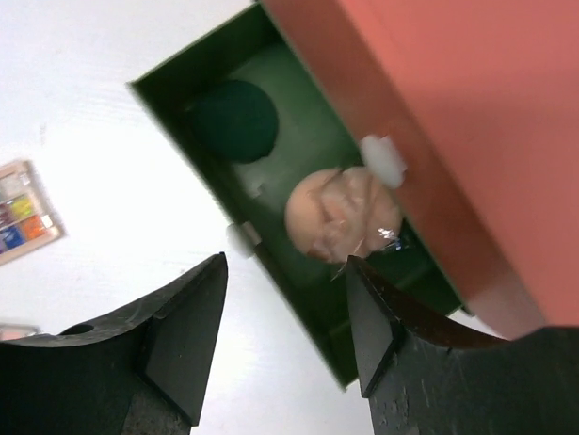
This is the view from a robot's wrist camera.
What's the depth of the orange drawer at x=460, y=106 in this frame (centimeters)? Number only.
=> 9.9
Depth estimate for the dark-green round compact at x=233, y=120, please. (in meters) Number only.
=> 0.233
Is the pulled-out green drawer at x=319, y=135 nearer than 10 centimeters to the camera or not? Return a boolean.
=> false
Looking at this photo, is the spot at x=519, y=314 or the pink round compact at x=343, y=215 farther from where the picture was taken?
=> pink round compact at x=343, y=215
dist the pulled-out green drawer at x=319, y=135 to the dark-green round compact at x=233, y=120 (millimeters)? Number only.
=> 57
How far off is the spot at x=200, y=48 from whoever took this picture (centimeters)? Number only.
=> 18.3
